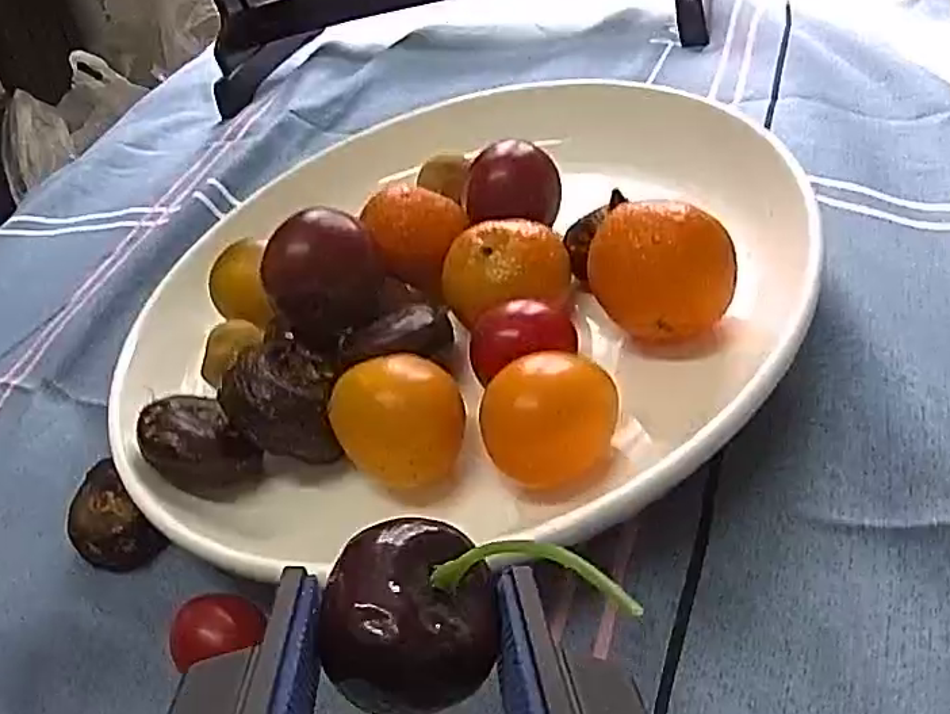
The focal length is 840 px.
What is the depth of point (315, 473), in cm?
26.8
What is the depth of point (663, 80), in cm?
41.0
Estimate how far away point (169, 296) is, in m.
0.340
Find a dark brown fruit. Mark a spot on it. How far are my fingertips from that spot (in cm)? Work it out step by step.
Where the fingertips would meet: pixel (417, 612), depth ~ 12.9 cm
Dark brown fruit: pixel (183, 434), depth ~ 25.6 cm
Forward = object depth - fingertip depth = 25.6 - 12.9 = 12.7 cm
Right of the fingertips ~ -7.3 cm
Down from the fingertips ~ -2.0 cm
Straight-line distance = sqrt(forward**2 + right**2 + down**2) = sqrt(12.7**2 + (-7.3)**2 + (-2.0)**2) = 14.8 cm
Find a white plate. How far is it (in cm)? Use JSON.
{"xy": [642, 141], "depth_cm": 32.0}
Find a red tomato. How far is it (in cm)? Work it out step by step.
Location: (521, 324)
Opposite edges: (469, 351), (569, 317)
Span in pixels = sqrt((569 - 469)**2 + (351 - 317)**2) = 106 px
True span ~ 3.1 cm
Depth = focal length * true span / span in pixels = 840 * 3.1 / 106 = 24.6 cm
